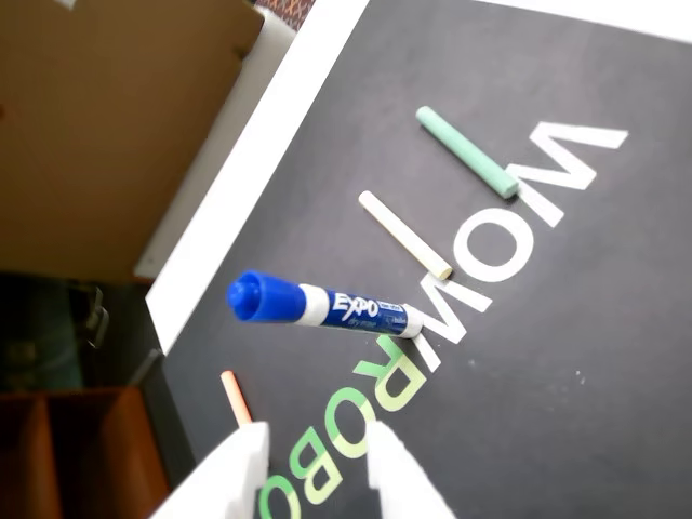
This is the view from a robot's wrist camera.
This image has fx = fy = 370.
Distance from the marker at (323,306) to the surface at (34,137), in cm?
Just about 40.4 cm.
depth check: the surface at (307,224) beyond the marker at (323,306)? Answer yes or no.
yes
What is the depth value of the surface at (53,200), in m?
Roughly 0.422 m from the viewpoint.
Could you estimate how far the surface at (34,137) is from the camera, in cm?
The depth is 37.5 cm.
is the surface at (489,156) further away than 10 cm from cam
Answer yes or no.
yes
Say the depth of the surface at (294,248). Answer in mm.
Estimated at 295 mm.
